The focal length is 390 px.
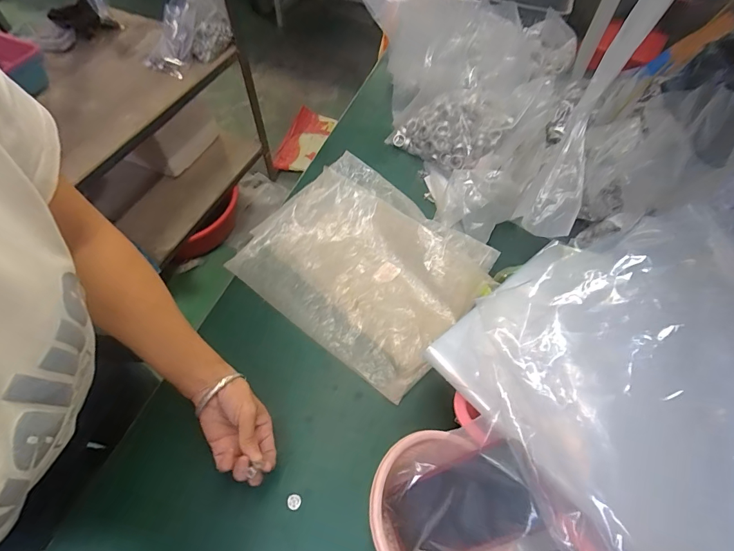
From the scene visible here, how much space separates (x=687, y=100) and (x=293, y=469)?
71.4 centimetres

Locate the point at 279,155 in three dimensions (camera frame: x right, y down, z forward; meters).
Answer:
(-0.417, -0.570, 1.846)

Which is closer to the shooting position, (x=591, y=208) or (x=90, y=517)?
(x=90, y=517)

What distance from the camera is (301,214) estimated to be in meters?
0.65

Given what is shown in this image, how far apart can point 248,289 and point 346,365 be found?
193 mm

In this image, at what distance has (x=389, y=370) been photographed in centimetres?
54.2

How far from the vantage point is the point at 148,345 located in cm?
40.6

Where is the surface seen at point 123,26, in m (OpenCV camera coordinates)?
(-0.800, -0.820, 1.280)

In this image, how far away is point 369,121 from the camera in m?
0.82

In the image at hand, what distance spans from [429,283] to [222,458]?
367mm

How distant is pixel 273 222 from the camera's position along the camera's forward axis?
0.65 metres

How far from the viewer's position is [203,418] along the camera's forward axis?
0.43 metres

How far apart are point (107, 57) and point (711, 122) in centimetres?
144.6

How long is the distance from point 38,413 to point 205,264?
50.16 inches

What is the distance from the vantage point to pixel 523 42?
0.75 metres

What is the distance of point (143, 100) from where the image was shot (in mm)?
1107

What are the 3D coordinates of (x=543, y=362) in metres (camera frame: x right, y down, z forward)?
(0.169, 0.083, 0.372)

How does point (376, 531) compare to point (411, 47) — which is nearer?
point (376, 531)

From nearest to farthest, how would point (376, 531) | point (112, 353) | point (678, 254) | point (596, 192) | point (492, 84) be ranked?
point (376, 531) < point (678, 254) < point (112, 353) < point (596, 192) < point (492, 84)

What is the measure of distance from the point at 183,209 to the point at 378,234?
114.5 centimetres

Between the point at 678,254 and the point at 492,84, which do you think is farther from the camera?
the point at 492,84

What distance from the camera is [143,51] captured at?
1.18 meters

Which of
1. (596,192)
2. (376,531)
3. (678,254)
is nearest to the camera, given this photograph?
(376,531)
